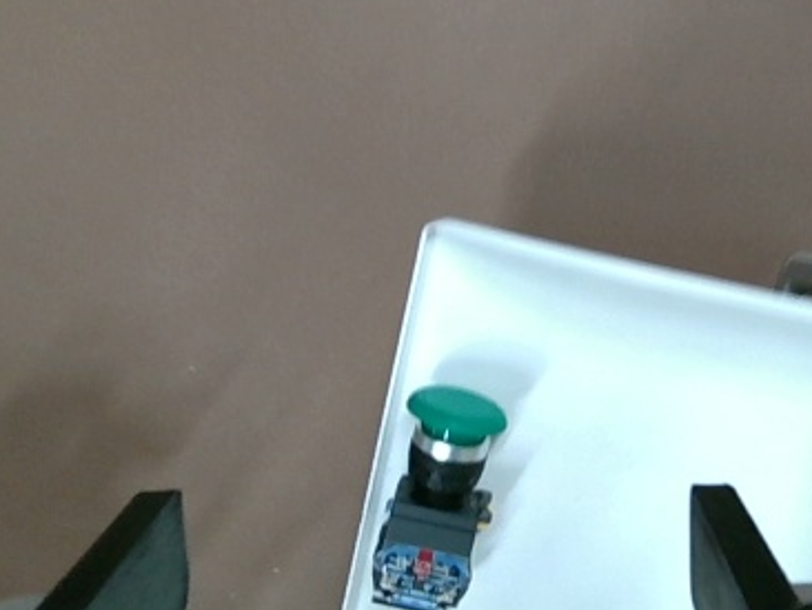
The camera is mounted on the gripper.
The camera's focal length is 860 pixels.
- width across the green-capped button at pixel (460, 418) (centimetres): 3.3
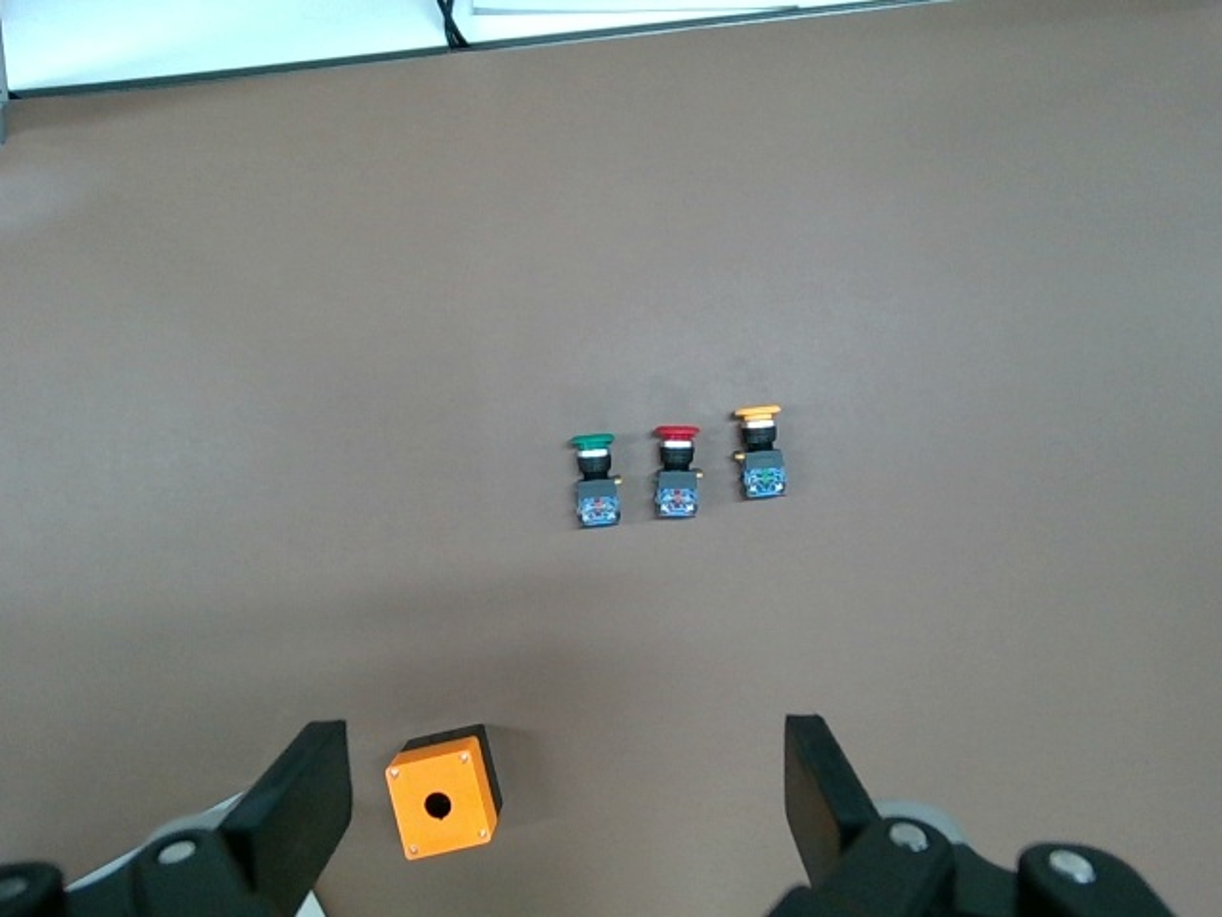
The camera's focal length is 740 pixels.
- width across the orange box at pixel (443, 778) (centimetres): 8.3
